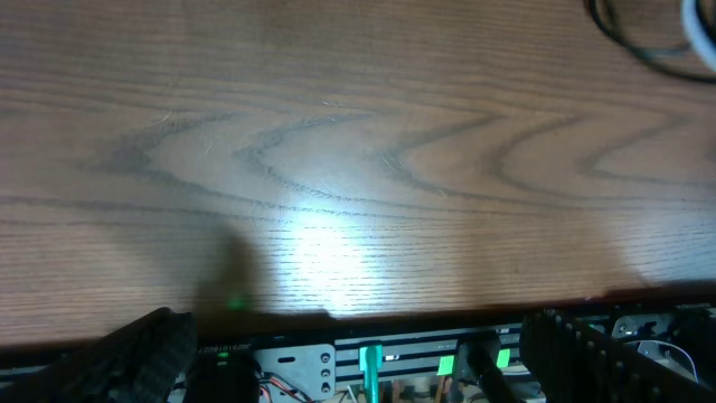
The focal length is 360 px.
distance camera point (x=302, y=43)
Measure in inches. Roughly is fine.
Estimated at 10 inches.
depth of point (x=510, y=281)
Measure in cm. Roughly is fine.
I'd estimate 38 centimeters.
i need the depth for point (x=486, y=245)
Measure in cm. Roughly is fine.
It's 36 centimeters away.
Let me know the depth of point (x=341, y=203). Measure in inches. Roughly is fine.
It's roughly 12 inches from the lens.
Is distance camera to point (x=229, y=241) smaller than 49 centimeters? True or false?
True.
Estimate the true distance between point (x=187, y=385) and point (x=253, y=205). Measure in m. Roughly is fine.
Roughly 0.17 meters in a straight line.
